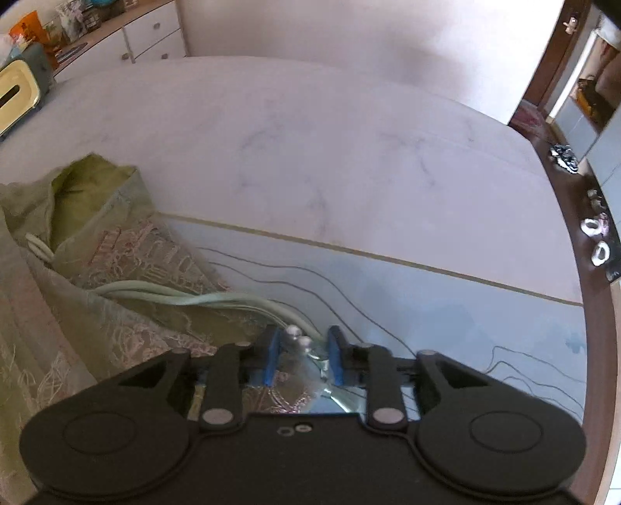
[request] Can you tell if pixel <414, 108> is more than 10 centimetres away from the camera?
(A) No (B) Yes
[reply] (B)
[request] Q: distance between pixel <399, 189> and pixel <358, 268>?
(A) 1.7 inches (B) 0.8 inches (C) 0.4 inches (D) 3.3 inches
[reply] (D)
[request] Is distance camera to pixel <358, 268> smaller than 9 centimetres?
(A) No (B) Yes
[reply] (A)
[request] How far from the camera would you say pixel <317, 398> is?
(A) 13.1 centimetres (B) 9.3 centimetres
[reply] (A)
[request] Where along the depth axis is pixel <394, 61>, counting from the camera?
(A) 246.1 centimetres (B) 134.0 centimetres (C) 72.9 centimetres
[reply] (C)
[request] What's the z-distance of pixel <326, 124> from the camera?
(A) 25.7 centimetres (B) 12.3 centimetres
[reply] (A)
